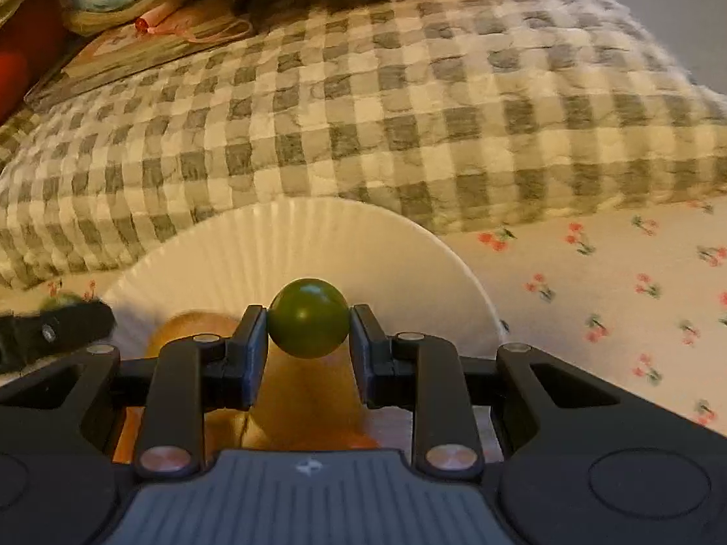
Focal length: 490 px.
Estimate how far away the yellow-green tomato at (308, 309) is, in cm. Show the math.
Real span ≈ 2.4 cm
Endpoints: (308, 279), (308, 358)
Span in the image = 358 - 279 = 79 px
Distance from the camera = focal length * real span / span in the image = 490 * 2.4 / 79 = 14.9 cm
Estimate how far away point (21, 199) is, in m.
0.324
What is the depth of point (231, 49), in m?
0.347
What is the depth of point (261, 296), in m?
0.230
